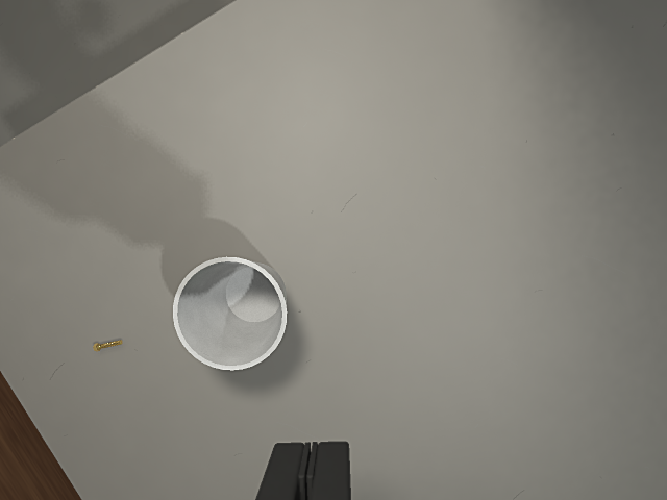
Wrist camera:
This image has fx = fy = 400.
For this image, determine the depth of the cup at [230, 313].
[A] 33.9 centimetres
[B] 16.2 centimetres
A
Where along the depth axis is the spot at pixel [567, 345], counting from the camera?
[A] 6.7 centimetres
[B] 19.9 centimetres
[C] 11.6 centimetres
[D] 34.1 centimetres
D
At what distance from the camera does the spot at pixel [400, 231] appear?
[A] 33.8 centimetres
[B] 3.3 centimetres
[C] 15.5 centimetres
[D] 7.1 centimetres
A
